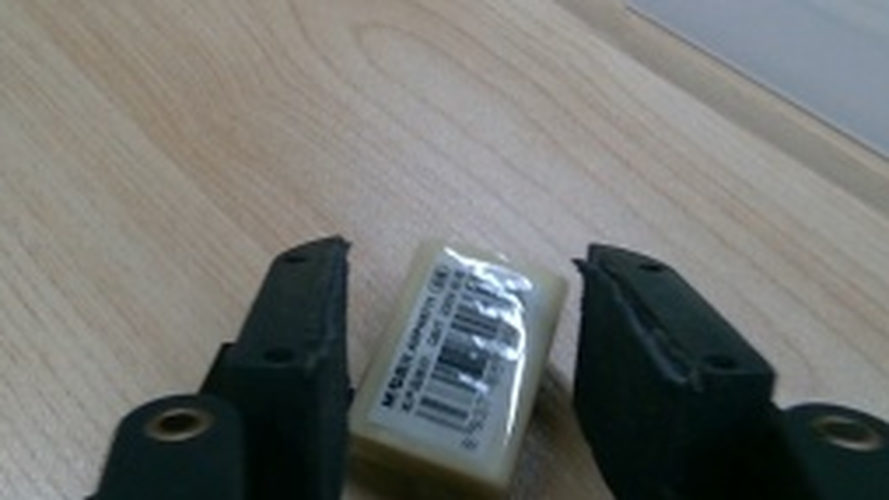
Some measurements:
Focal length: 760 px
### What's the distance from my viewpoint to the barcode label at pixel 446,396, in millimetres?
93 mm

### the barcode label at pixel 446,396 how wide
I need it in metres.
0.014 m

